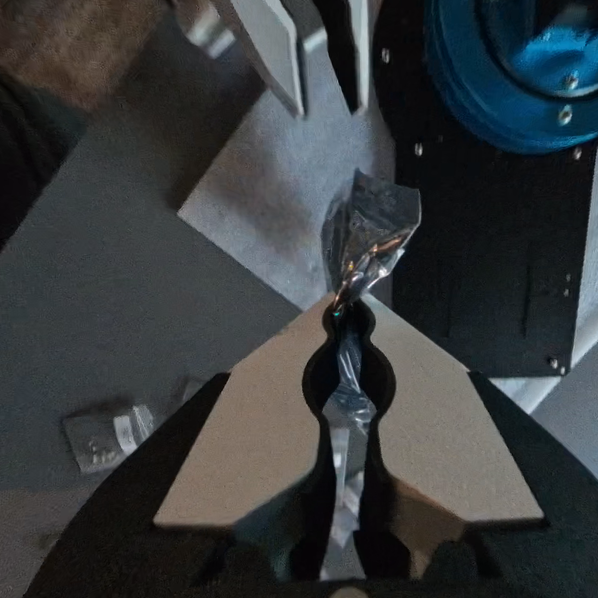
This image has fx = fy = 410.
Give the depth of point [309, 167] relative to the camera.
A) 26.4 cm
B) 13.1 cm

A

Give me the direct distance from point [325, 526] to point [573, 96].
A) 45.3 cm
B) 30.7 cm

B

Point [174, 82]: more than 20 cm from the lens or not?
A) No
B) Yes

B

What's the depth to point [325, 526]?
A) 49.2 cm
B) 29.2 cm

B

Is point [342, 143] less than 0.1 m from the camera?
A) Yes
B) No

B

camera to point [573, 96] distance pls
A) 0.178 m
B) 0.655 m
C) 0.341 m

A

